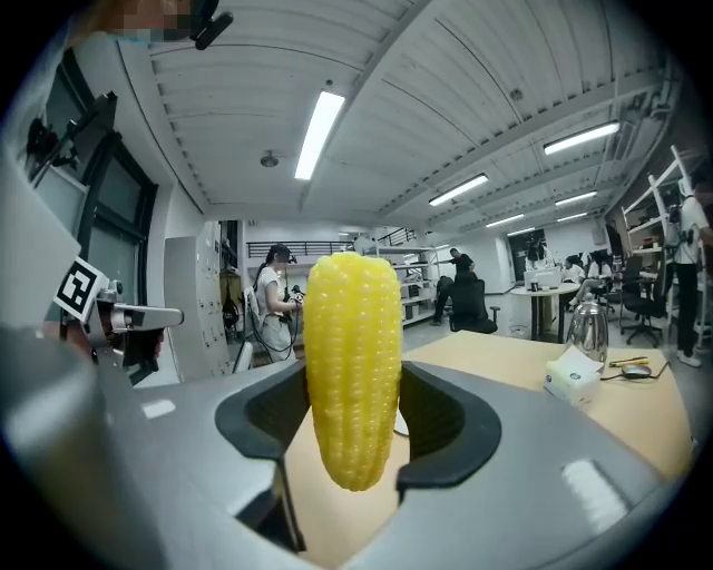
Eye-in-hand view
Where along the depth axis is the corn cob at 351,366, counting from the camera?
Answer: Looks like 0.07 m.
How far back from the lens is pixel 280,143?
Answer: Roughly 1.54 m from the viewpoint.
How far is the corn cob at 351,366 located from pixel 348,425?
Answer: It's about 0.04 m.
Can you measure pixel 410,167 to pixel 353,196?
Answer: Best guess: 1.21 m.
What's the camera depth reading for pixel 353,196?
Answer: Depth: 3.08 m.
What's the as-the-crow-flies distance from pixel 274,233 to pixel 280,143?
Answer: Straight line: 5.82 m.
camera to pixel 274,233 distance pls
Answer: 6.68 m, roughly.
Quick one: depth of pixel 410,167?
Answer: It's roughly 2.31 m from the lens.
